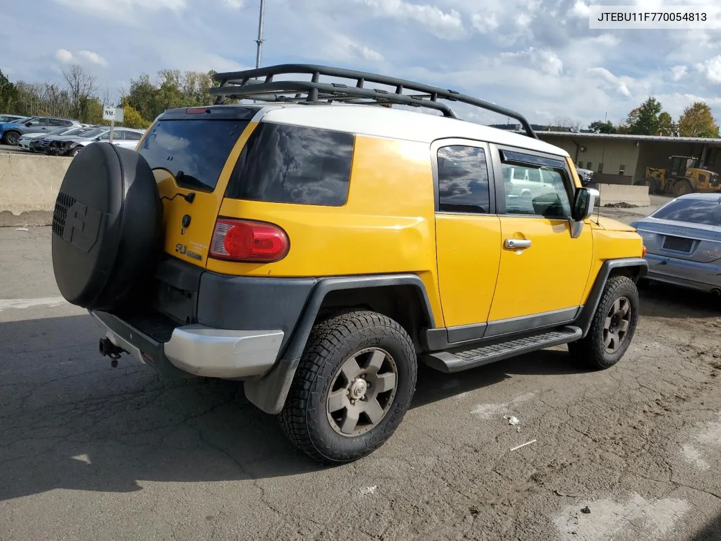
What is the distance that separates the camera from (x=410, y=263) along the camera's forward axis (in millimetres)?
3279

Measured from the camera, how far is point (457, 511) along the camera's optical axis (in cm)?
292

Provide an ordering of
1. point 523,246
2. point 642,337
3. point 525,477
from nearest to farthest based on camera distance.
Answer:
1. point 525,477
2. point 523,246
3. point 642,337

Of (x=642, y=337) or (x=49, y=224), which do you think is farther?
(x=49, y=224)

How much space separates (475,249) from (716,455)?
81.4 inches

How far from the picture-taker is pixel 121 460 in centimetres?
311

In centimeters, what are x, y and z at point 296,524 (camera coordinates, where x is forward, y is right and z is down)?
(272, -31, 121)

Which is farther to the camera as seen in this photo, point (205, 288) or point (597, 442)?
point (597, 442)

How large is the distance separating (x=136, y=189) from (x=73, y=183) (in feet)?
1.63

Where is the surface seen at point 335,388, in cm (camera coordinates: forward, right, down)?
(316, -14, 65)

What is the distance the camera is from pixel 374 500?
9.70 feet

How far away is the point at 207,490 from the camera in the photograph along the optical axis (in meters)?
2.93

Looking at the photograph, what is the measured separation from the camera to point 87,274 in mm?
2975

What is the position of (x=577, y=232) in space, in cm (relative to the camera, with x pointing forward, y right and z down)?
(451, 170, -30)

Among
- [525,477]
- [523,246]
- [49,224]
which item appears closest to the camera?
[525,477]

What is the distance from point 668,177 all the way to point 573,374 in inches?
1588

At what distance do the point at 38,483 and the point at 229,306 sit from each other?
4.36ft

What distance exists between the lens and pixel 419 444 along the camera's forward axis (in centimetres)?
356

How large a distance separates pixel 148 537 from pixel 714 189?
40809mm

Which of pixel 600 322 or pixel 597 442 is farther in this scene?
pixel 600 322

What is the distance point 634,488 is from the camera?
326 cm

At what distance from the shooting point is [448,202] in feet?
11.6

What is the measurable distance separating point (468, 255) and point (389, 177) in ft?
2.56
